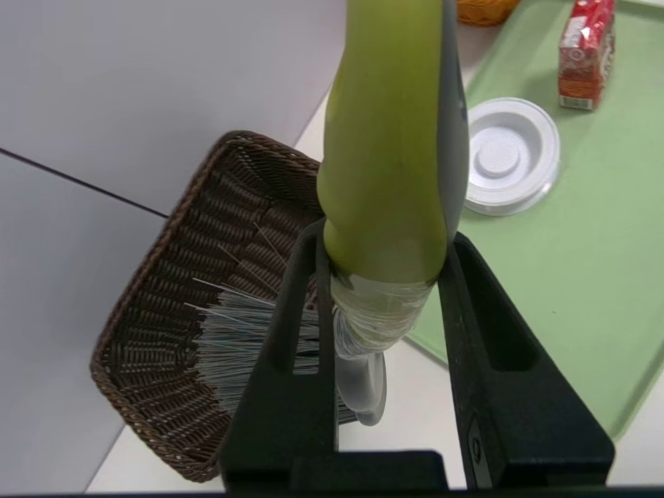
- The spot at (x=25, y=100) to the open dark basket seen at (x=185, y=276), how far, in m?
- 0.22 m
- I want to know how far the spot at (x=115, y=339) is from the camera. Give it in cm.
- It's 46 cm away.
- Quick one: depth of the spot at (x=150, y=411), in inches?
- I'd estimate 17 in.
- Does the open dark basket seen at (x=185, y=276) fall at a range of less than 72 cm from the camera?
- yes
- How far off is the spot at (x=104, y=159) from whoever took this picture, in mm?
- Roughly 394 mm from the viewpoint.
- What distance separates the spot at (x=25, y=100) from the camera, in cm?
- Somewhere near 33 cm.
